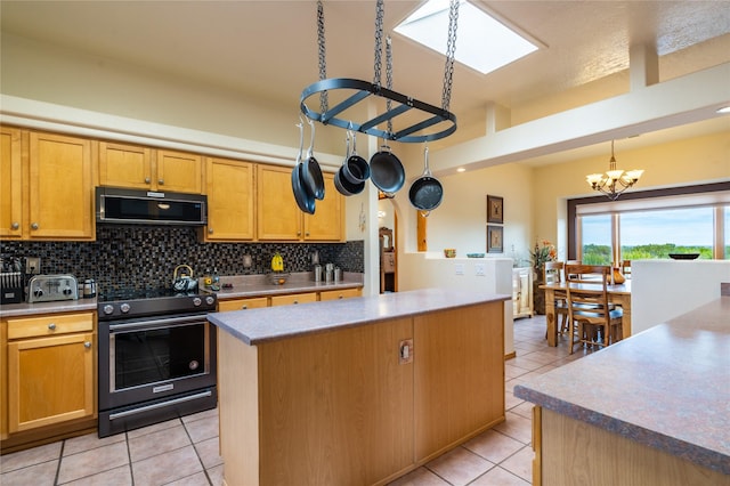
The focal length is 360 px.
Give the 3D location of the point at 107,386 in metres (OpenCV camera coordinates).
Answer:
(-1.81, 1.01, 2.55)

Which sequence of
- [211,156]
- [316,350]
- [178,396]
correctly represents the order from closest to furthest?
[316,350], [178,396], [211,156]

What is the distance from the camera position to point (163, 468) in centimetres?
214

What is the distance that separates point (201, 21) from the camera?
8.20 feet

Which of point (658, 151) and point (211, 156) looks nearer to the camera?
point (211, 156)

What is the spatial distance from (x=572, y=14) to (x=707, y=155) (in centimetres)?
487

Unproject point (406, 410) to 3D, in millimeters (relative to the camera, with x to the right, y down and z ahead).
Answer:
(236, 948, 2059)

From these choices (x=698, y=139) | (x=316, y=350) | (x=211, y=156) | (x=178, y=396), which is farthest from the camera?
(x=698, y=139)

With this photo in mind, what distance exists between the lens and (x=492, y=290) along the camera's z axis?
397 centimetres

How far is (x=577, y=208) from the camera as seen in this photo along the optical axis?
23.9ft

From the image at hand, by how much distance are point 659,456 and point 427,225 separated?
481cm

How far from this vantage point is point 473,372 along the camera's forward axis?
7.95 feet

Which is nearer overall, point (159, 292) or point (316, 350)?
point (316, 350)

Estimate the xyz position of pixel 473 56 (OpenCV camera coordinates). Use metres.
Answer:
(0.91, -1.55, 3.02)

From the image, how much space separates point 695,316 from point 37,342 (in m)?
3.81

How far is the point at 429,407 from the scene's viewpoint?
7.10 feet

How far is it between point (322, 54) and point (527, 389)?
188 centimetres

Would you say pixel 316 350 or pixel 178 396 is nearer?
pixel 316 350

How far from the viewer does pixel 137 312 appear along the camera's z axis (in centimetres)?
265

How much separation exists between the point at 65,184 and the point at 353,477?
2.89 meters

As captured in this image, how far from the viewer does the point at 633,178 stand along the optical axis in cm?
491

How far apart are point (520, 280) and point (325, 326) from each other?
209 inches

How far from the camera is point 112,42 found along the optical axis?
2771 mm
